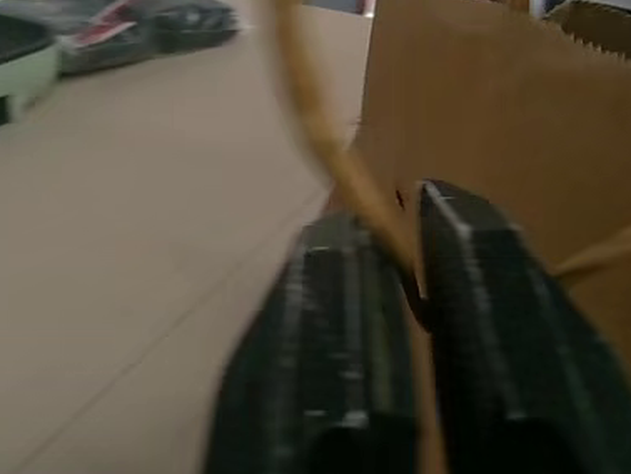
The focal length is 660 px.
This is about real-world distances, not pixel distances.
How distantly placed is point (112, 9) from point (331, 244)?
0.536m

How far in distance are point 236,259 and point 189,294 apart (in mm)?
34

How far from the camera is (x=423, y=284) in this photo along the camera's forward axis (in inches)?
3.16

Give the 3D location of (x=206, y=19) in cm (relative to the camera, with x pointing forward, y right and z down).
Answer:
(60.5, -10.3, -20.7)

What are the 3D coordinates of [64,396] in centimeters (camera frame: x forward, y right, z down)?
(24.3, -9.1, 5.7)

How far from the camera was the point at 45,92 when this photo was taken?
499 mm

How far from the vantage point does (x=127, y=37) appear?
1.790 ft

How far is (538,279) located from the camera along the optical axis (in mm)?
68

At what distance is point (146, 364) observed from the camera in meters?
0.259

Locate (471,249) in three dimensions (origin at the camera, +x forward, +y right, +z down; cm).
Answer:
(7.3, 1.8, 0.1)

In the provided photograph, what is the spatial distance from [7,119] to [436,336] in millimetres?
445

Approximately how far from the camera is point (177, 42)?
59.5cm

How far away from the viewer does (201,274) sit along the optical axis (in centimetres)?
31.1

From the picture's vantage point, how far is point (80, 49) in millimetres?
512

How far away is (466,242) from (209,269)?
25.0 cm

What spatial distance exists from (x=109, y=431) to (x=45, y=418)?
0.077ft

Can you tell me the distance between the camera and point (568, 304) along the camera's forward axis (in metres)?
0.066
